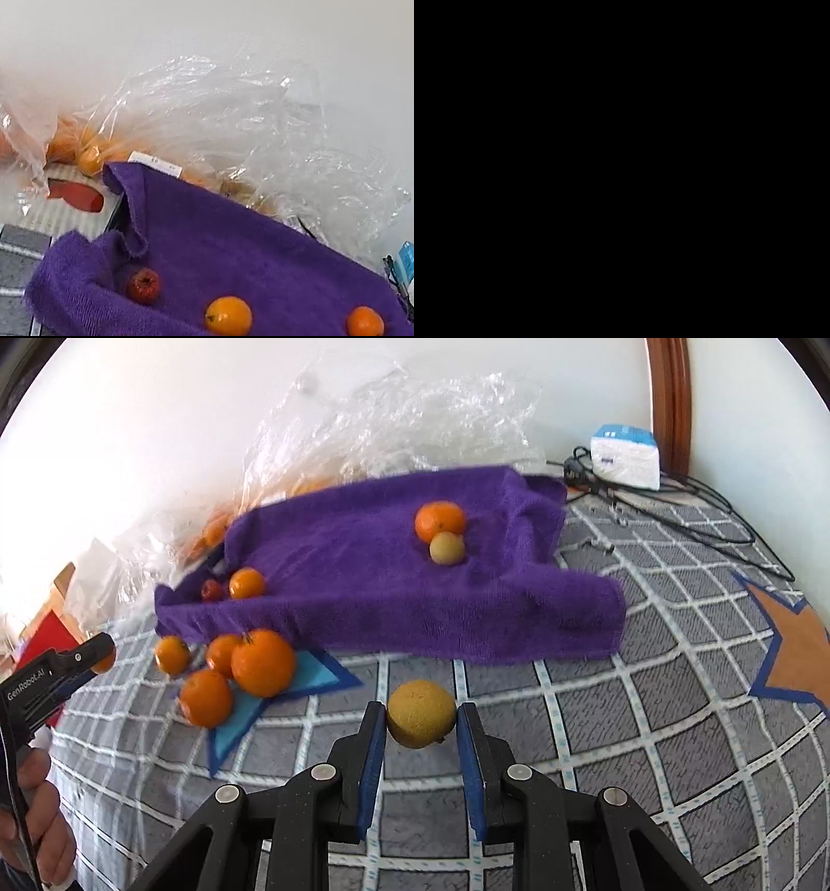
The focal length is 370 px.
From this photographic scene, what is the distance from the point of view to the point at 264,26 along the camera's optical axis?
0.468m

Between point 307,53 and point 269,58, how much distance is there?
0.057 metres

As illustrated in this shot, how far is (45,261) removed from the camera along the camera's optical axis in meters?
0.191

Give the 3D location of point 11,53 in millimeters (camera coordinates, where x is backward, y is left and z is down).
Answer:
(-413, 230, -159)

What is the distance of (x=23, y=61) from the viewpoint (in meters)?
0.420

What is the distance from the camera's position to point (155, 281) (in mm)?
237

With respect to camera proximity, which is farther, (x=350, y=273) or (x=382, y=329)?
(x=350, y=273)

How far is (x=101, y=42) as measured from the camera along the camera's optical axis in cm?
43.5

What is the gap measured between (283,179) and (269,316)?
0.213 m

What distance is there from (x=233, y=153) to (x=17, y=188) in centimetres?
27.2

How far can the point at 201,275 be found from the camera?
0.299m

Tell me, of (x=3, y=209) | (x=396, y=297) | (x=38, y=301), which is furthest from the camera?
(x=396, y=297)

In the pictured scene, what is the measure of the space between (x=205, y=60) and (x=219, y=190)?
0.149 m

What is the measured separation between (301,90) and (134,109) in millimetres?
234

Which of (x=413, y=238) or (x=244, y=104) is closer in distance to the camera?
(x=244, y=104)

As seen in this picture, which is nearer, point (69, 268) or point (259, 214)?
point (69, 268)

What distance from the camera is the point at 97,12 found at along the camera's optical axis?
0.422 metres

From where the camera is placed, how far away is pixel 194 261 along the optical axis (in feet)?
1.028

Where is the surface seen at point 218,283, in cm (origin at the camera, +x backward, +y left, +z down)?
(-29.9, -1.1, 9.4)

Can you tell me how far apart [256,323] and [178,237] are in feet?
0.360

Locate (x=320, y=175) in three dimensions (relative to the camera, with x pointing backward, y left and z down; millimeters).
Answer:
(-479, -149, 2)

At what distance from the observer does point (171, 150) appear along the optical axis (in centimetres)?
42.4

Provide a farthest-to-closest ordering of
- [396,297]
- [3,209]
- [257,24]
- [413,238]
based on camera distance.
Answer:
[413,238]
[257,24]
[396,297]
[3,209]
